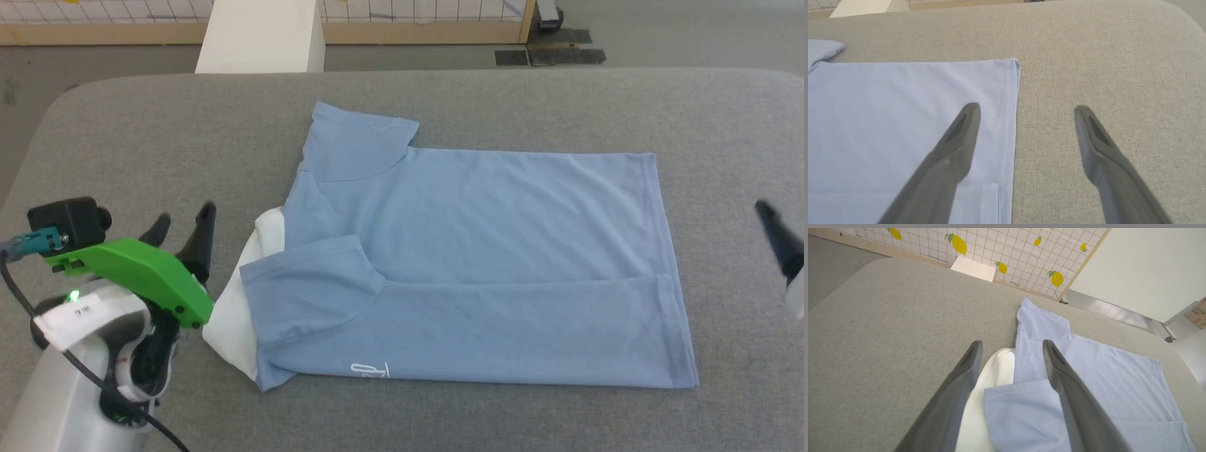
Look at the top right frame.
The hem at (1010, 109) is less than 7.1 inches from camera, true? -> no
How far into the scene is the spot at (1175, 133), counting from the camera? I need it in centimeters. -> 26.6
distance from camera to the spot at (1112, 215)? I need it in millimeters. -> 70
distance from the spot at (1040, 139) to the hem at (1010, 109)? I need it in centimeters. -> 5.2
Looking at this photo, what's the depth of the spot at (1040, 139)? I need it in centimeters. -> 27.4
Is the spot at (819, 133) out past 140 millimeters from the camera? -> yes
